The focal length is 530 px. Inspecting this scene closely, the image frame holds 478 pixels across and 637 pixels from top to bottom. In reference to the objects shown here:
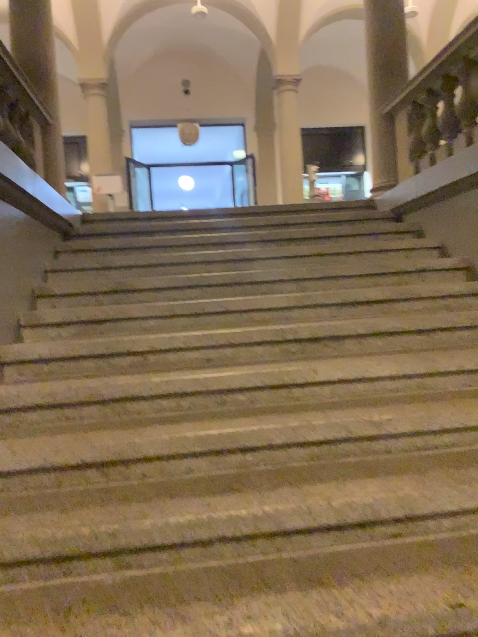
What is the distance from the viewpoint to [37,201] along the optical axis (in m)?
3.01

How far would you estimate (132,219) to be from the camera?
4355 millimetres

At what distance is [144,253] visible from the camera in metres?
3.62

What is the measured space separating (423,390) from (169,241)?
2239 mm

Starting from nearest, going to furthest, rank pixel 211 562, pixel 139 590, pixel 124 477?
pixel 139 590 < pixel 211 562 < pixel 124 477

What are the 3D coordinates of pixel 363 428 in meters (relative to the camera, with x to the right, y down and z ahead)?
(0.47, 0.43, 1.97)

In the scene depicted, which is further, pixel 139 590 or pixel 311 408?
pixel 311 408

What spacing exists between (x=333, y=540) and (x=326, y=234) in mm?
2599

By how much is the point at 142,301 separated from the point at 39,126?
8.04 feet

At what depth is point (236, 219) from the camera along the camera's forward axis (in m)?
4.18

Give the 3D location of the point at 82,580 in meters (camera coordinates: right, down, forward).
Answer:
(-0.43, 0.73, 1.45)

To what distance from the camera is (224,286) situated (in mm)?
3141

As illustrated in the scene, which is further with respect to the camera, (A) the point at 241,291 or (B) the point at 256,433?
(A) the point at 241,291

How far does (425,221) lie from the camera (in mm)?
3658

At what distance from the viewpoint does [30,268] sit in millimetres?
3037

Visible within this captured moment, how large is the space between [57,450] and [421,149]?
375 centimetres

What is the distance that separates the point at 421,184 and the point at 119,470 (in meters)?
2.75

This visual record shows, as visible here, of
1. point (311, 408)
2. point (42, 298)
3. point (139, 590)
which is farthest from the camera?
point (42, 298)

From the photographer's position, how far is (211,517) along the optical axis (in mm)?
1557

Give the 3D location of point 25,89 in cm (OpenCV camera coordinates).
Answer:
(-157, -164, 391)

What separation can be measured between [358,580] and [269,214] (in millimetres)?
3266

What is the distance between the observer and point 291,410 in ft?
6.77

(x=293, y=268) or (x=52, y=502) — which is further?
(x=293, y=268)
